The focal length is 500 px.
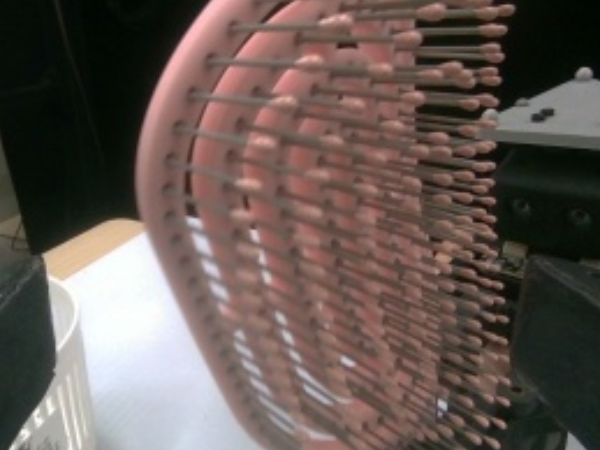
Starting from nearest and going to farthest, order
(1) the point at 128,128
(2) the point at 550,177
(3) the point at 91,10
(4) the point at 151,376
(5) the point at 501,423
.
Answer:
(5) the point at 501,423 < (2) the point at 550,177 < (4) the point at 151,376 < (3) the point at 91,10 < (1) the point at 128,128

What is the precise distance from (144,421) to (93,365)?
0.07 metres

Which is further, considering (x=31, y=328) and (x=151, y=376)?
(x=151, y=376)

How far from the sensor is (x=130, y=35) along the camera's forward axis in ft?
4.66

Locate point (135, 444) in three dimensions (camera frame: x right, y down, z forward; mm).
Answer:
(-101, 135, 293)

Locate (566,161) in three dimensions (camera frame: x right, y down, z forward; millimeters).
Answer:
(89, -21, 183)

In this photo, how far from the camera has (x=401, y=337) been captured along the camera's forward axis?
12.4 centimetres

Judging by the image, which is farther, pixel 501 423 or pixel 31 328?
pixel 501 423

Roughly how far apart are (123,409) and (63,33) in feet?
4.16

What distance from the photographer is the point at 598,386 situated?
7.8 centimetres

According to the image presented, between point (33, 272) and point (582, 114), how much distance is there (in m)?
0.18

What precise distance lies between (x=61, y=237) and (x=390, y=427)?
1.56 meters

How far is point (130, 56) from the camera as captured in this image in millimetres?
1441

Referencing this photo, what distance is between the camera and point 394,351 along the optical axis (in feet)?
0.40

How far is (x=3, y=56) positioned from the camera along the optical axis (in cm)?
118.0

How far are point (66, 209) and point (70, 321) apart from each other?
1.36 metres

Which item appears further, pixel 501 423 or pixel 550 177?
pixel 550 177

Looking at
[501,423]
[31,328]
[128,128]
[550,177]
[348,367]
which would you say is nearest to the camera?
[31,328]

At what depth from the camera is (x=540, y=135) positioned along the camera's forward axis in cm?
17.8

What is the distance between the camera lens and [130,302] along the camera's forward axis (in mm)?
438

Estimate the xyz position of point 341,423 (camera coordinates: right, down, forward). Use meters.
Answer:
(0.010, 0.047, 0.120)

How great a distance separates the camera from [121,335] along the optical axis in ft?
1.29

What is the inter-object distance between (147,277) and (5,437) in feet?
1.41
